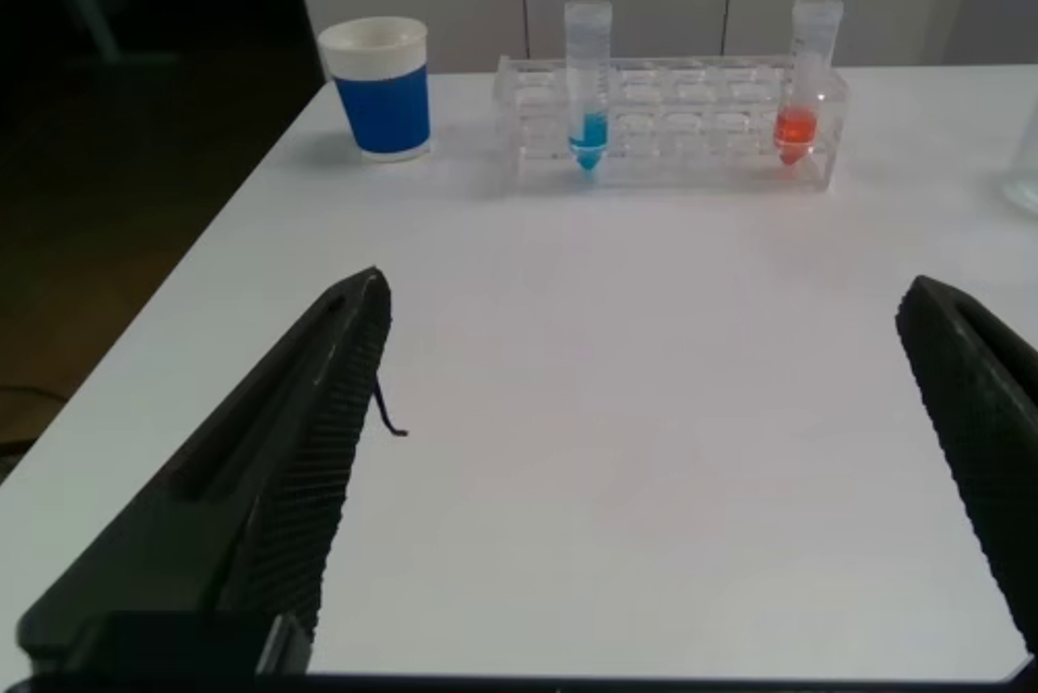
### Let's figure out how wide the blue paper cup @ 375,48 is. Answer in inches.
2.5 inches

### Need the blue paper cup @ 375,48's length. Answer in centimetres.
10.8 centimetres

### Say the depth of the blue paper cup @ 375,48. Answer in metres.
0.461 metres

